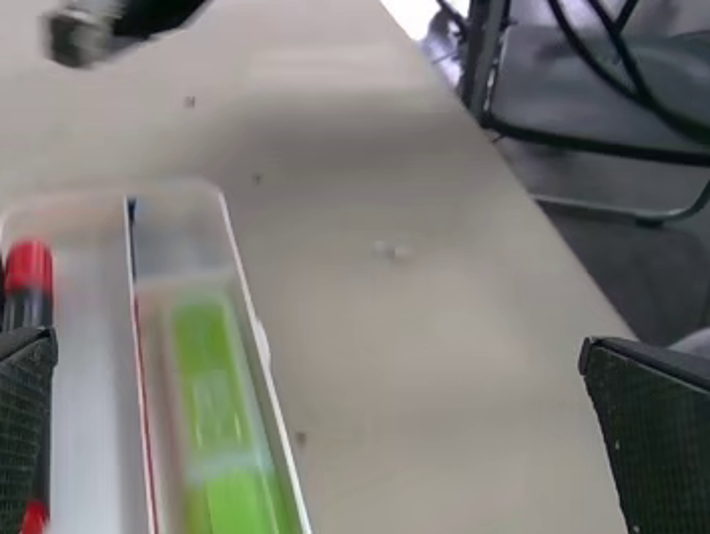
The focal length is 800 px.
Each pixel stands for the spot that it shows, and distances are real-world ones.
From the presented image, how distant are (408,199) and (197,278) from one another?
99mm

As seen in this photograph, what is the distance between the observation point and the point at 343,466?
21.6cm

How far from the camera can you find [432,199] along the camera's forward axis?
33.2 cm

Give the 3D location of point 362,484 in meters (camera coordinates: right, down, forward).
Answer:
(0.002, 0.058, 0.211)

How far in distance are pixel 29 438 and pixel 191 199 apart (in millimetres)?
237

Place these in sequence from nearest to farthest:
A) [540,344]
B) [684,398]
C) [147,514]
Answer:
1. [684,398]
2. [147,514]
3. [540,344]

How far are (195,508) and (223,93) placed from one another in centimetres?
26.5

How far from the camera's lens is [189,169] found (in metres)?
0.343

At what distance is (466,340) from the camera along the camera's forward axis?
26.3 centimetres

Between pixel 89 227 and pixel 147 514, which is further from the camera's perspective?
pixel 89 227

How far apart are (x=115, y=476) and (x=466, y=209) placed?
0.182m

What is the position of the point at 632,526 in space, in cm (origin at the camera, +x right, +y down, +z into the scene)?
(3.2, 3.0, 9.3)

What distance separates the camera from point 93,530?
19.0cm

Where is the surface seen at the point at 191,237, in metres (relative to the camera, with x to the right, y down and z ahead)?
(-0.062, -0.011, 0.296)

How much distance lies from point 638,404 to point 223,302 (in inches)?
7.33

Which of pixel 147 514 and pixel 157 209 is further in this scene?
pixel 157 209

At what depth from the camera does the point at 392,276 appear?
28.8 cm

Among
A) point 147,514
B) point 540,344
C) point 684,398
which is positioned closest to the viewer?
point 684,398

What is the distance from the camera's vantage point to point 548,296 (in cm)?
28.5

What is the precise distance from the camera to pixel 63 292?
271mm

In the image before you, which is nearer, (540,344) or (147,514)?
(147,514)

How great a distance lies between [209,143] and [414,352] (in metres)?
0.160

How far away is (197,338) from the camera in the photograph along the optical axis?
9.55 inches
